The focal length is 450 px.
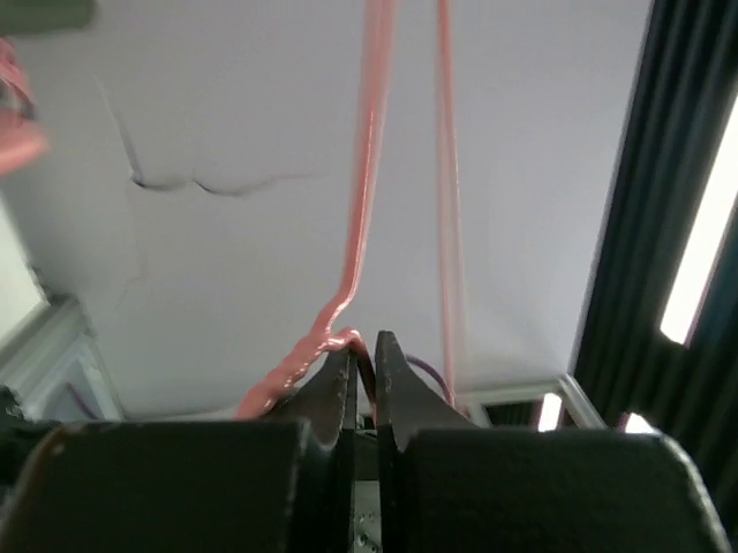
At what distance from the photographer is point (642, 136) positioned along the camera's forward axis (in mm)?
2224

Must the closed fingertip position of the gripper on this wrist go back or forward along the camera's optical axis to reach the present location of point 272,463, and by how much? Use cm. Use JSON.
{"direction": "back", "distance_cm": 11.7}

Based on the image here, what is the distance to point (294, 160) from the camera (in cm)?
70.7

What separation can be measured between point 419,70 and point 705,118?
6.029ft

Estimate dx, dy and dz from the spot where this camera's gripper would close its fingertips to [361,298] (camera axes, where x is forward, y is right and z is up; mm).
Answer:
(685, -15, -21)

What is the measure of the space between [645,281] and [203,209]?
2.38 metres

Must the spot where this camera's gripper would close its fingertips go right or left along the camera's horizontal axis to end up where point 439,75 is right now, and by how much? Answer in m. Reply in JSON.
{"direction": "right", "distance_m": 0.104}

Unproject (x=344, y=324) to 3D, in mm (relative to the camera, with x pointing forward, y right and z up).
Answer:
(858, -50, -88)

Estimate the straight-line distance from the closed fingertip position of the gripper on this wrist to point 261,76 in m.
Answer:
0.60

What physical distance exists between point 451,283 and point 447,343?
0.453 feet

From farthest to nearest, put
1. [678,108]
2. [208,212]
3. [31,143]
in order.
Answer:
[678,108], [208,212], [31,143]

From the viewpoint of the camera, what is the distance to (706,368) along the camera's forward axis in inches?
81.23

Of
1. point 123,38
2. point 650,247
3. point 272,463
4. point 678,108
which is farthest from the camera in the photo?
point 650,247

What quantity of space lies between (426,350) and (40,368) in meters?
0.65

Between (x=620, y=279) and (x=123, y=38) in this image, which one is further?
(x=620, y=279)

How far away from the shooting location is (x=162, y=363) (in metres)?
0.87

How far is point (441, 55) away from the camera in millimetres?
650

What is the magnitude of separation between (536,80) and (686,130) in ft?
5.82

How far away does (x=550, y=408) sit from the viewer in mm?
1000

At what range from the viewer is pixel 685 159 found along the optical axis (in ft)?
6.58

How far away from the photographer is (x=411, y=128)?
0.70 metres

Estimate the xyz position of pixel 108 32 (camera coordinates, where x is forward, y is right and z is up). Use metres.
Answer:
(0.608, -0.354, 0.331)

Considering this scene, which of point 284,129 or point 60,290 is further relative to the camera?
point 60,290

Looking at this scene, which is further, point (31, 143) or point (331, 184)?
point (331, 184)

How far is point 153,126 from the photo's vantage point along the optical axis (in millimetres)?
668

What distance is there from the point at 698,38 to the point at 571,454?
2.42m

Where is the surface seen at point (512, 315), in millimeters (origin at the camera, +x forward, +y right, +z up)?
(879, 277, -73)
